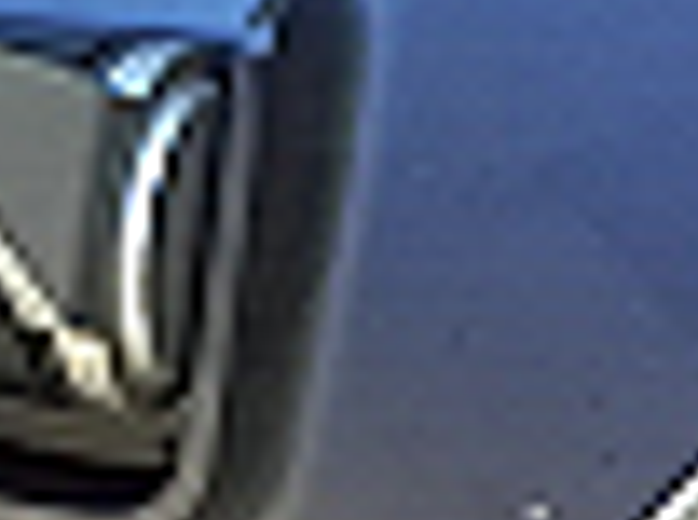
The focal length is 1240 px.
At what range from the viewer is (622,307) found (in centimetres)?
41.2

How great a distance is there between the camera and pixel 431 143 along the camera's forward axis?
42.6cm

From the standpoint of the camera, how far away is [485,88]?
426 mm

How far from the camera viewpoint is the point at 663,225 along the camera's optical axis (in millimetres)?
413

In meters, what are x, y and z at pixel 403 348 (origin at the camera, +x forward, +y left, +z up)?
(0.421, -0.017, -0.030)

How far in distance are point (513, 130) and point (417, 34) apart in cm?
4.7

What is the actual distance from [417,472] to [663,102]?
0.145m

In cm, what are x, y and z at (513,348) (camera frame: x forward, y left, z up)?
(41.5, -5.2, -2.9)

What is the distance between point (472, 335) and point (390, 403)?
3.6 centimetres

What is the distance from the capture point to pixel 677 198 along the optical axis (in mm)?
414

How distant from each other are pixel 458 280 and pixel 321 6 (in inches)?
4.30

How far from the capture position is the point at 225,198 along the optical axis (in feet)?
1.380

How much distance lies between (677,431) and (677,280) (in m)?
0.047

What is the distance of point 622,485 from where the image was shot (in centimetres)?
40.6

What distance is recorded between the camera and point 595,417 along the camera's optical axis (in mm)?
409

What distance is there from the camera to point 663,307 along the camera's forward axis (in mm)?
410

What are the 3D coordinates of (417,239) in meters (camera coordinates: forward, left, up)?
(0.423, -0.022, 0.007)

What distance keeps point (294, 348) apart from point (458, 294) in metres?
0.058
